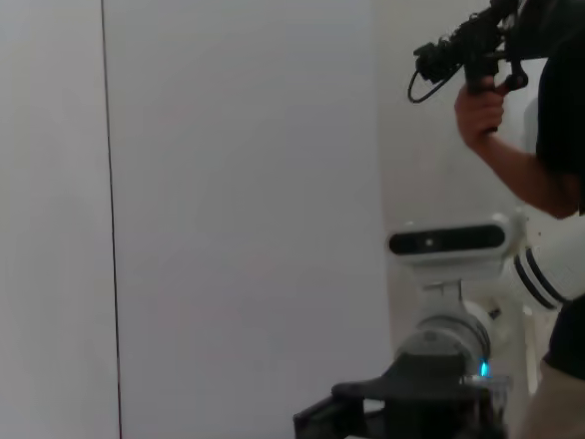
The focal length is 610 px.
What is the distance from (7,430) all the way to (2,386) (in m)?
0.047

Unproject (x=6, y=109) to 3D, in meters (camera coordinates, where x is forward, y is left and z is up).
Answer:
(0.635, 0.299, 0.116)

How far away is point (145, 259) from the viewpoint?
2.646ft

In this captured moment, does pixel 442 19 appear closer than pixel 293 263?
No

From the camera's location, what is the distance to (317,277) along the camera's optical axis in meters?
0.807

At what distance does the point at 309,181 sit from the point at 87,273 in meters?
0.307

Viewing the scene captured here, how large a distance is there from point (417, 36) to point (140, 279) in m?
0.809

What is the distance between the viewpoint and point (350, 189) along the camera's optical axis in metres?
0.801

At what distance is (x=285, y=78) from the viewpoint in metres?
0.788

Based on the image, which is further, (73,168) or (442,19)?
(442,19)

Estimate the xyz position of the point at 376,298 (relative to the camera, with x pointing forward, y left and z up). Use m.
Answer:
(0.810, -0.112, -0.106)

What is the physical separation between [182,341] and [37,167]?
0.965 ft

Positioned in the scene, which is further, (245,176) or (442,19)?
(442,19)

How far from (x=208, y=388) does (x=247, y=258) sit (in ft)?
0.604

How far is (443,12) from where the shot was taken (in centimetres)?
128.8

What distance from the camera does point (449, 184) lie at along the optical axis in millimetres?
1282

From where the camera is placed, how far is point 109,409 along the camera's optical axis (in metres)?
0.800

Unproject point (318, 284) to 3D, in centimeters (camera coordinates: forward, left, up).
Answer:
(80.7, -3.5, -8.7)

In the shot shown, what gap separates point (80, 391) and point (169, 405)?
0.127m

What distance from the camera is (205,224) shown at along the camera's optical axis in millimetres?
803

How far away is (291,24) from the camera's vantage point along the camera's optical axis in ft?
2.563
